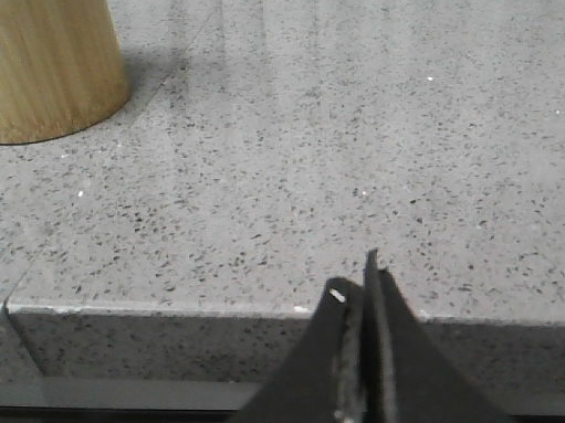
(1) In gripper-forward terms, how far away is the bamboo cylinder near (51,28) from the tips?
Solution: Around 142 millimetres.
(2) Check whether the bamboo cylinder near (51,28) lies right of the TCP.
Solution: No.
